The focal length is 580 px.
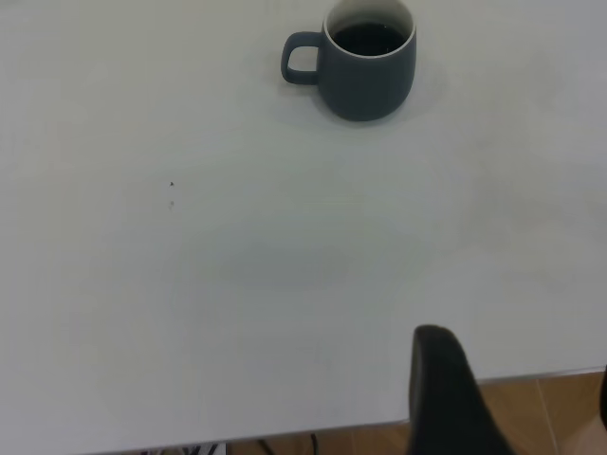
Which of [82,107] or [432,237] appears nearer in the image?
[432,237]

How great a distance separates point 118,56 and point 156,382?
362 mm

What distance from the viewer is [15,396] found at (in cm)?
48.2

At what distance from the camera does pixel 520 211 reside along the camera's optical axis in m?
0.535

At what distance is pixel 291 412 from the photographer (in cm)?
46.6

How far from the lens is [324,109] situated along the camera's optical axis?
0.595 m

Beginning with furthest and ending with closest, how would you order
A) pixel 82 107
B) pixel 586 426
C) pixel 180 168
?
1. pixel 586 426
2. pixel 82 107
3. pixel 180 168

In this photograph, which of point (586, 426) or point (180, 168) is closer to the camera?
point (180, 168)

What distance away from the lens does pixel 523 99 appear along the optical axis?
59.0cm

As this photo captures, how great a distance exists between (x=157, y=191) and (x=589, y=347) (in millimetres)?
406

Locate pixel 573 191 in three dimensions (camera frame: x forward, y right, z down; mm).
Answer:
(542, 243, -40)

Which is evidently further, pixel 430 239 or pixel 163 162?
pixel 163 162

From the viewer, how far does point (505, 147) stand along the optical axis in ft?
1.856

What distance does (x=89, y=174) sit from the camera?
573mm

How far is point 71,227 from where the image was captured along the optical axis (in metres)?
0.548

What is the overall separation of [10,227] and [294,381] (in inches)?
12.04

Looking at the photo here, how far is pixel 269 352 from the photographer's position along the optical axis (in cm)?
48.8

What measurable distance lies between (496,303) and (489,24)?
320 millimetres

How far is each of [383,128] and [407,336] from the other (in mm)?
214

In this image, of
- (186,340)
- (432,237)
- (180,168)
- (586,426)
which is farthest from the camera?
(586,426)

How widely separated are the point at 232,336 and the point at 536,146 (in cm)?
34.0

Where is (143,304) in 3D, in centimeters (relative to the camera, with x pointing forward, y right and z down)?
(51.2, -14.6, 6.2)

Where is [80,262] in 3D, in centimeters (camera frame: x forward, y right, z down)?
(53.3, -20.9, 2.5)
